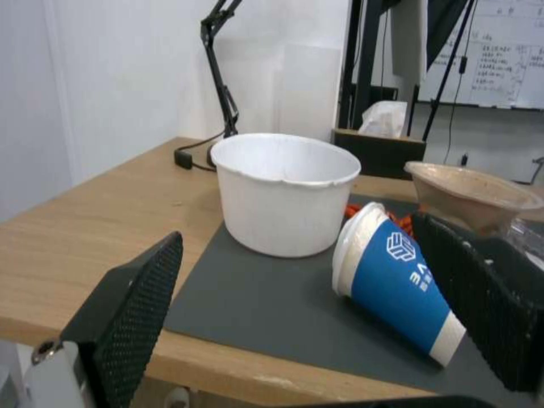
Prompt: Say whether pixel [261, 110] sits closer to the lens than pixel [530, 334] does. Yes or no?
Response: no

Prompt: ok so pixel [511, 237] and pixel [520, 44], which one is further away from the camera in this shot
Response: pixel [520, 44]

Prompt: Say the depth of pixel [443, 328].
Response: 231 mm

Prompt: Find the distance between pixel [312, 185] and the camera.
Response: 329 mm

